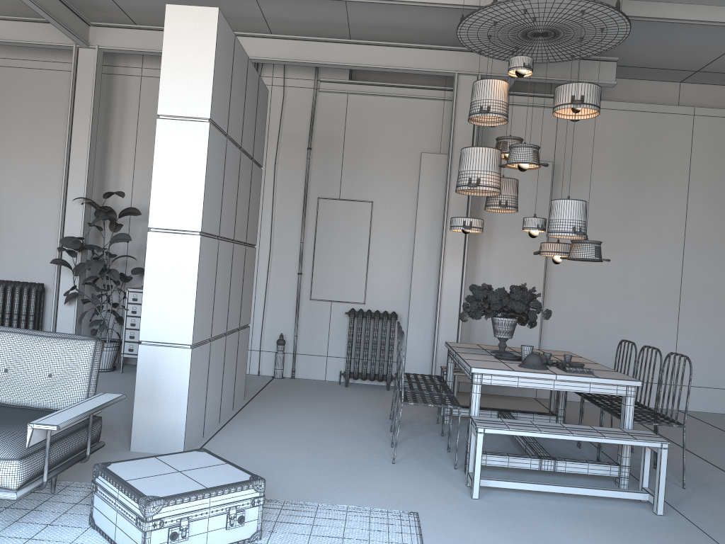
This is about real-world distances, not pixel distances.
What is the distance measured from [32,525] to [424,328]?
17.6ft

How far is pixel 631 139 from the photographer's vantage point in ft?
26.4

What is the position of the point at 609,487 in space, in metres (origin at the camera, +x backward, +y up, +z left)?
(-4.56, -1.57, -1.80)

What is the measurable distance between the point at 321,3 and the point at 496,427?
16.5ft

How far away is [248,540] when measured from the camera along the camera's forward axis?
317 cm

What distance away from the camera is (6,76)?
325 inches

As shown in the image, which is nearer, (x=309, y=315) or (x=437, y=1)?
(x=437, y=1)

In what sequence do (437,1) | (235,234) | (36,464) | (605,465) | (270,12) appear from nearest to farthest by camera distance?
(36,464), (605,465), (235,234), (437,1), (270,12)

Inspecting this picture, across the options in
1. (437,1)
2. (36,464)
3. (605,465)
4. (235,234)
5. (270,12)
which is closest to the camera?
(36,464)

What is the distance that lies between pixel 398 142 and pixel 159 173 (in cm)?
417

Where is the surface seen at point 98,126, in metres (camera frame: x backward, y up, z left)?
(-8.22, 1.91, 3.46)

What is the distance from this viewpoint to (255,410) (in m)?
6.12

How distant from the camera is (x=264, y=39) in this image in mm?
7531

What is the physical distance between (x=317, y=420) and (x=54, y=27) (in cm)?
572

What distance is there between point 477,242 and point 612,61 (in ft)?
8.64

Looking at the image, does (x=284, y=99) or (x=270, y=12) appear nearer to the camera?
(x=270, y=12)

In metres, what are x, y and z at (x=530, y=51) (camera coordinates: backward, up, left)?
(-6.03, 2.12, -1.62)

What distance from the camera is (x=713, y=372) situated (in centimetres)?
799

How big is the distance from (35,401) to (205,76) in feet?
8.12

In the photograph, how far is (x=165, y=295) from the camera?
453cm

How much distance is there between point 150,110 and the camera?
821 cm

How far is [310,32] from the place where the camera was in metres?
7.73
